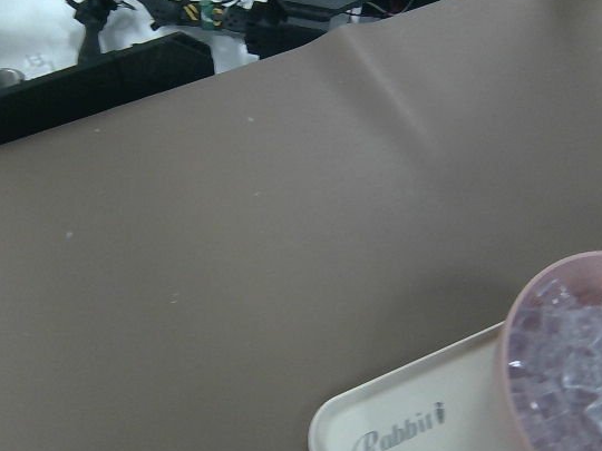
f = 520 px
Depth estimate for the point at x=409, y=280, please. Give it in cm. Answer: about 48.4cm
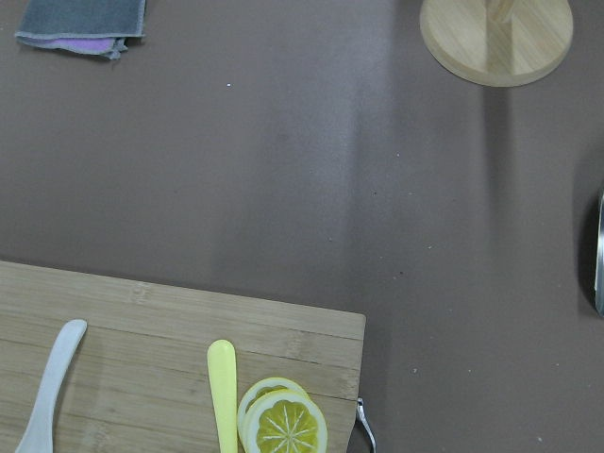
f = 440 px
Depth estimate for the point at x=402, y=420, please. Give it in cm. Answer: about 33.6cm
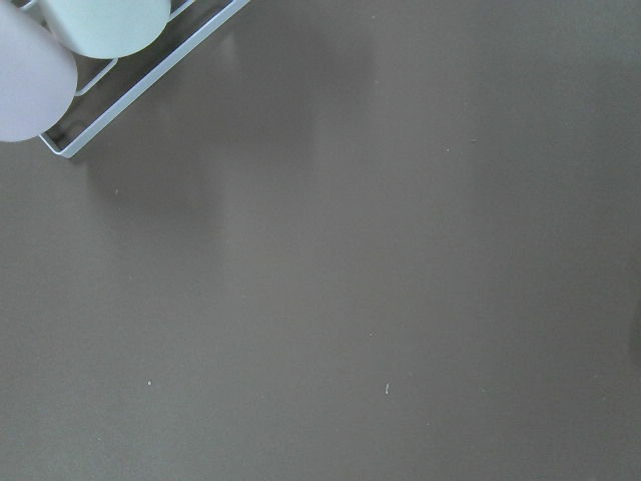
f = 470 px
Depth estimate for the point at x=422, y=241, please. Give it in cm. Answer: about 36.8cm
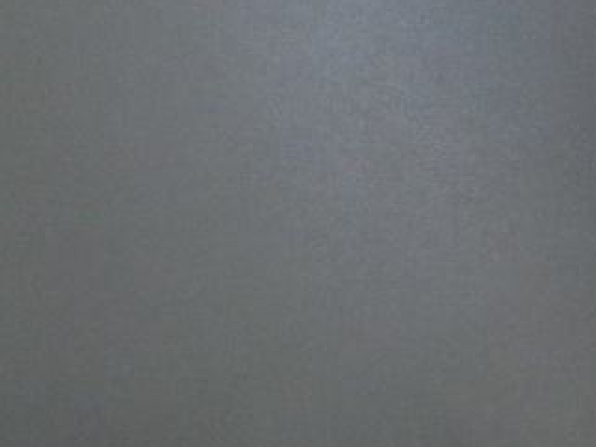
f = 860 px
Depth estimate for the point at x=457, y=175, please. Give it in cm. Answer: about 32.3cm
